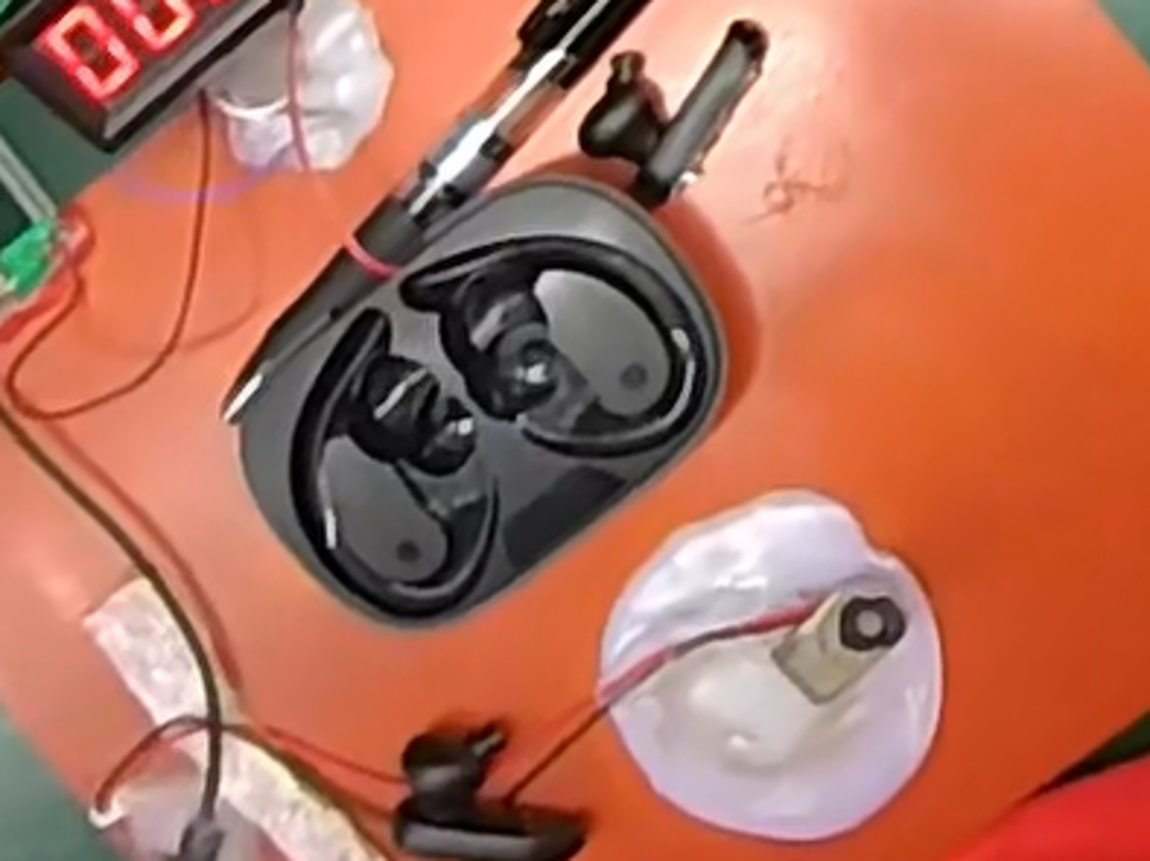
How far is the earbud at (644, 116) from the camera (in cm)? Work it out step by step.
Edge pixels: (758, 24), (643, 205)
Real span ~ 3.9 cm
Span in the image = sqrt((758 - 643)**2 + (205 - 24)**2) = 214 px
Focal length ~ 1840 px
Depth = focal length * real span / span in the image = 1840 * 3.9 / 214 = 33.5 cm
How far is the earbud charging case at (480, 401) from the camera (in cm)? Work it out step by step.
Edge pixels: (296, 560), (676, 246)
Real span ~ 8.9 cm
Span in the image = sqrt((676 - 296)**2 + (560 - 246)**2) = 493 px
Depth = focal length * real span / span in the image = 1840 * 8.9 / 493 = 33.2 cm
